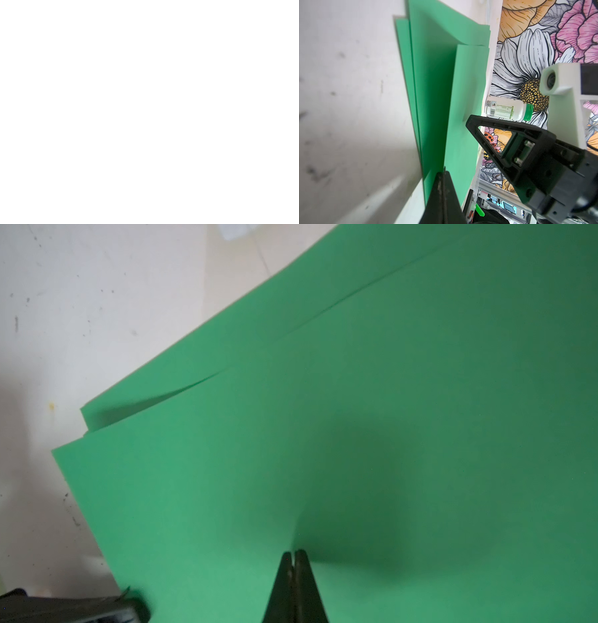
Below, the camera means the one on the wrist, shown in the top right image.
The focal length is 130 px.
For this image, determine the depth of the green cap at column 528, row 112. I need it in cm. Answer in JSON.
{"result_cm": 30.5}
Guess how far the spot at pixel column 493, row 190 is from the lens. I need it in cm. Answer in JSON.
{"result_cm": 68.2}
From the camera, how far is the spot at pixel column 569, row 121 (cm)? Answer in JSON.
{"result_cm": 13.8}
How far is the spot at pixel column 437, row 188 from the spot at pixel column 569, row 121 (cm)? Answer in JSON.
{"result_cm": 15.2}
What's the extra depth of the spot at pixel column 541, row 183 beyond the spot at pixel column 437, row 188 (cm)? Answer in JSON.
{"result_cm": 4.7}
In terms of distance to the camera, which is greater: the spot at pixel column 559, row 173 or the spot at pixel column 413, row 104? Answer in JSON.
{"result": "spot at pixel column 559, row 173"}
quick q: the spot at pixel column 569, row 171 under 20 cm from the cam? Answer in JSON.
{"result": true}
